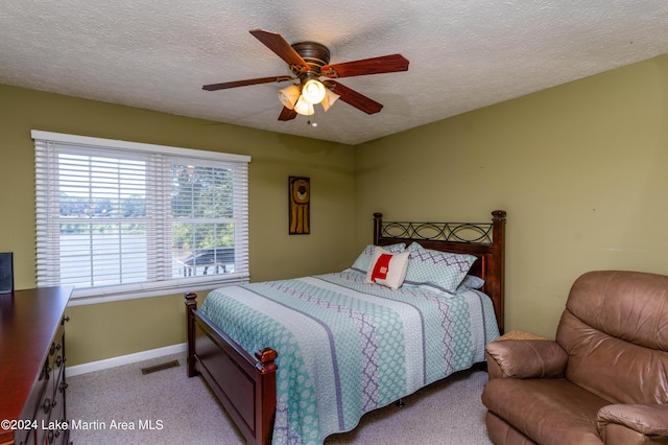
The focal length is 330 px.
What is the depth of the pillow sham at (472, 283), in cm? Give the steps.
Edge pixels: (457, 287), (484, 283)
Physical size ≈ 24.9 cm
Size in pixels = √((484 − 457)² + (287 − 283)²) = 27 px
Distance from the camera = focal length × physical size ÷ size in pixels = 330 × 24.9 ÷ 27 = 304.3 cm
